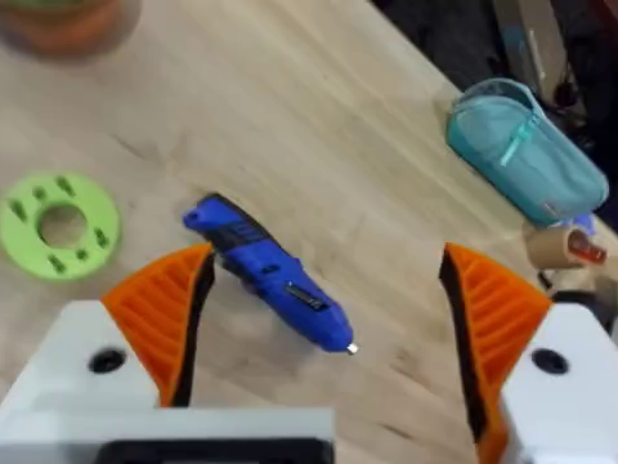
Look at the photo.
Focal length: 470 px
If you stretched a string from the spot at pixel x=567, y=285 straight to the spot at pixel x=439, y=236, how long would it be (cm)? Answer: 23.0 cm
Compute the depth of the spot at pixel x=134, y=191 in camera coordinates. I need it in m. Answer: 0.429 m
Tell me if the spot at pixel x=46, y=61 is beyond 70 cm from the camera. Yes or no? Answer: no
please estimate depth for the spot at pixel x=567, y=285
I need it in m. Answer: 0.657 m
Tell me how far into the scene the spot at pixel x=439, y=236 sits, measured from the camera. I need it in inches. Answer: 22.6 in
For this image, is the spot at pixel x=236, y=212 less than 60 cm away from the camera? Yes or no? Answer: yes
